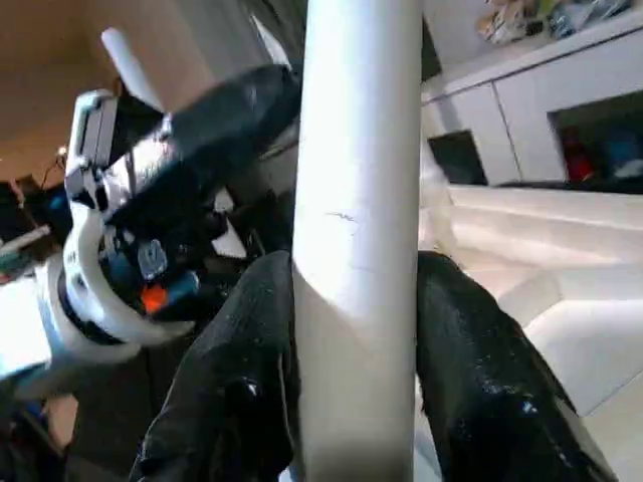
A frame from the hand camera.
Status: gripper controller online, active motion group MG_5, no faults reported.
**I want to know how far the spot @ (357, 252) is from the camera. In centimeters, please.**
9.0 centimeters

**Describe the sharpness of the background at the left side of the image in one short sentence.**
The background on the left looks blurry.

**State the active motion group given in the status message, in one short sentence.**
The active motion group is MG_5.

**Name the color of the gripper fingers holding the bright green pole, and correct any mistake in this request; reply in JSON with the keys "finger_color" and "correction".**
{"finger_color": "black", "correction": "The pole is white, not bright green."}

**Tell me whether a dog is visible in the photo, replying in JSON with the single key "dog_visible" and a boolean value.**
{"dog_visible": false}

